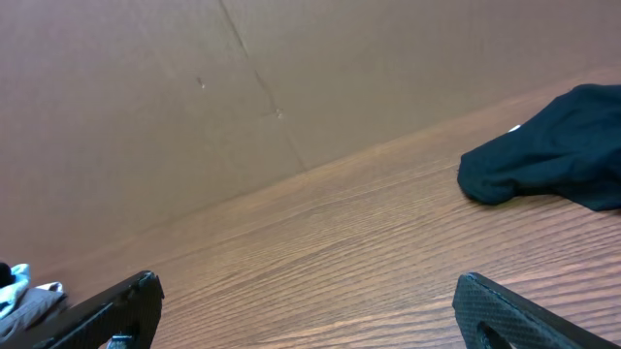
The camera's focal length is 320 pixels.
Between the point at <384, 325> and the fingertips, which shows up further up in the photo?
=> The fingertips
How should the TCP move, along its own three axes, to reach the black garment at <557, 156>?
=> Right 0.274 m; down 0.055 m; forward 0.250 m
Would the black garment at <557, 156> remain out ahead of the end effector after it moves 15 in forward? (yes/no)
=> No
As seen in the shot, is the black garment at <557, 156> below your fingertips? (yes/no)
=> No
